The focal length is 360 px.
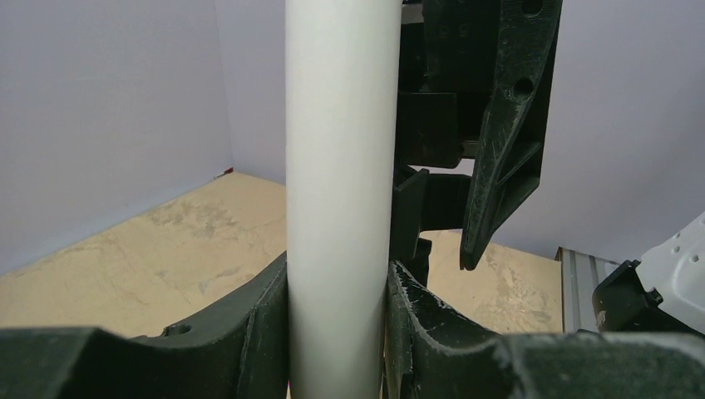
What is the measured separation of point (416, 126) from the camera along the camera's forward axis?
8.31 inches

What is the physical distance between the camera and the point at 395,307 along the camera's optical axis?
0.318ft

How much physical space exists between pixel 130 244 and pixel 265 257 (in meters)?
0.219

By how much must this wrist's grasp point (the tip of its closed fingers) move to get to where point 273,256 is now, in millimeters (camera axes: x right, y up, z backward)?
(-124, -60, -412)

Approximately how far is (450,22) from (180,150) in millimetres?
692

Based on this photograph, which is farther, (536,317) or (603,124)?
(603,124)

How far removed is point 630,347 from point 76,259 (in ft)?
2.193

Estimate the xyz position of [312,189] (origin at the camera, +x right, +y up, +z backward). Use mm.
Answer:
(-13, 4, -105)

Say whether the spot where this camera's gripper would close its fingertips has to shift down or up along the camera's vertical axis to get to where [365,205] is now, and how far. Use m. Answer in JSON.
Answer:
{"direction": "up", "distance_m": 0.023}

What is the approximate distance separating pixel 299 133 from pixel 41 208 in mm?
630

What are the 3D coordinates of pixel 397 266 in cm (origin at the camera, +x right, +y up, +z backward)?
(1.4, -2.2, -12.3)

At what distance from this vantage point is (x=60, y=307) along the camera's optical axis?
44.2 centimetres

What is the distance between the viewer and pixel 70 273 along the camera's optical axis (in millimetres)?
498

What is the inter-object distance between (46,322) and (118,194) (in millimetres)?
271

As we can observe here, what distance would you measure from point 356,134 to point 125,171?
678mm

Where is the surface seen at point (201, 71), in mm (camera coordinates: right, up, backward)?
(-322, 270, -730)

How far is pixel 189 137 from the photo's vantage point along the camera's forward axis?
0.745 meters

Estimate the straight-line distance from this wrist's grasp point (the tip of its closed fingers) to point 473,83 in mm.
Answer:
113

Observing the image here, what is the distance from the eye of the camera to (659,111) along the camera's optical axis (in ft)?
1.560

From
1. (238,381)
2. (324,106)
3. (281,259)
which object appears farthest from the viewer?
(281,259)

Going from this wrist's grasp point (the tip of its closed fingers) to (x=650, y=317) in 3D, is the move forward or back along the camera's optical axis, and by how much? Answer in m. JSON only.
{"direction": "forward", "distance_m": 0.127}

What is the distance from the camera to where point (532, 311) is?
18.95 inches

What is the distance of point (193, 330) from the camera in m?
0.074

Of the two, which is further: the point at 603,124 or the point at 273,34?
the point at 273,34

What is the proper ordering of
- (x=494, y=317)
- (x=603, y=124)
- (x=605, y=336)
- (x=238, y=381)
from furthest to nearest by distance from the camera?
(x=603, y=124) → (x=494, y=317) → (x=238, y=381) → (x=605, y=336)

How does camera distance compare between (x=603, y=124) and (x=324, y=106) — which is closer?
(x=324, y=106)

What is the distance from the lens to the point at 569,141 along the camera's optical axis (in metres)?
0.537
